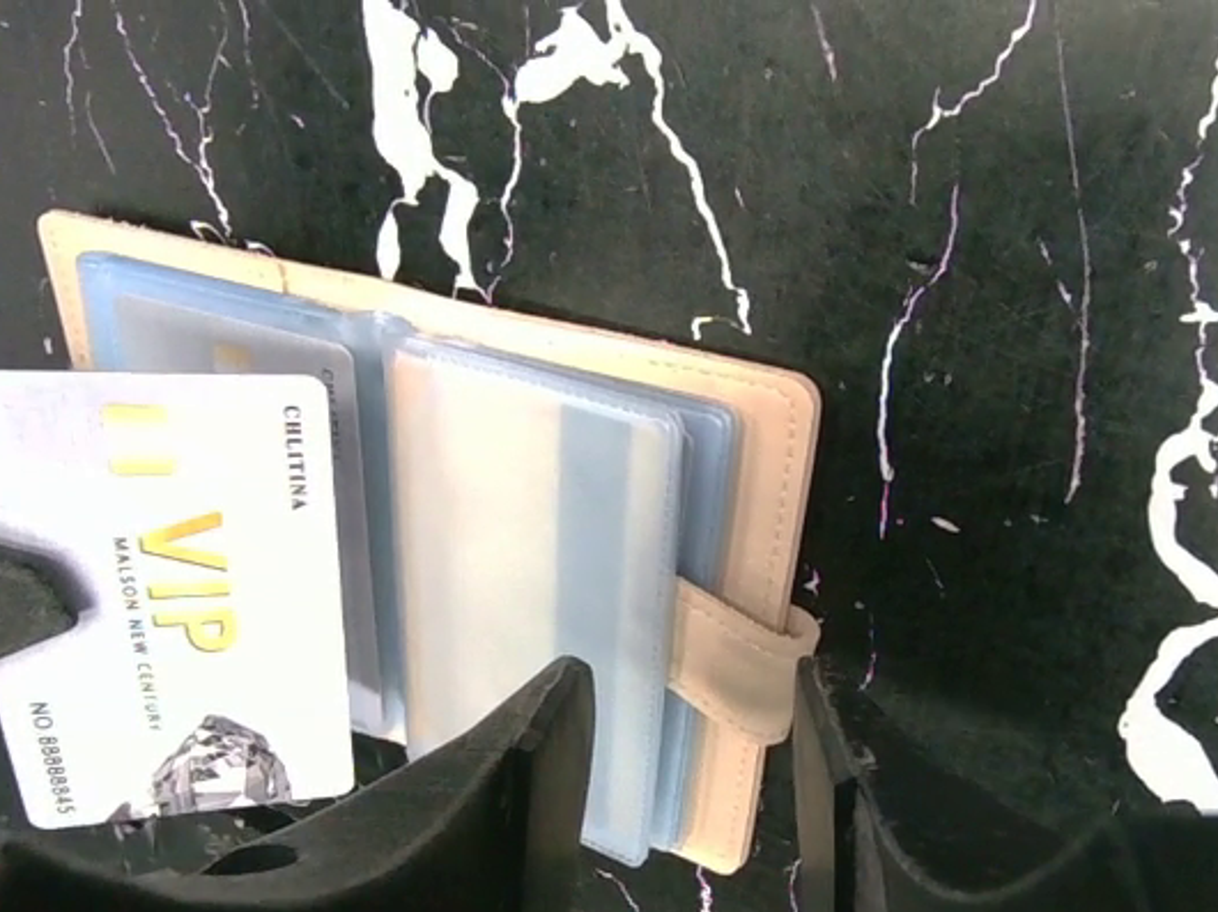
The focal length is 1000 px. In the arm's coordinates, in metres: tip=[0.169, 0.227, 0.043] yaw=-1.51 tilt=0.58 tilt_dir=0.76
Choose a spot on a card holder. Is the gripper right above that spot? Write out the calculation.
Card holder: at (741, 614)
Spot straight below the gripper: (732, 626)
Gap right in the picture ≈ 0.001 m
Gap up in the picture ≈ 0.002 m
Picture right, in the arm's axes = (cos(yaw), sin(yaw)) = (cos(-1.51), sin(-1.51)) = (0.061, -0.998)
Picture up, in the arm's axes = (-sin(yaw), cos(yaw)) = (0.998, 0.061)
Move = gap right × picture right + gap up × picture up = 0.001 × (0.061, -0.998) + 0.002 × (0.998, 0.061) = (0.002, -0.001) m
Goal = tip + move = (0.169, 0.227) + (0.002, -0.001) = (0.171, 0.226) m
Distance to move = √(0.002² + (-0.001)²) = 0.002 m
Lined up (within 0.02 m)? 0.002 < 0.02, so yes
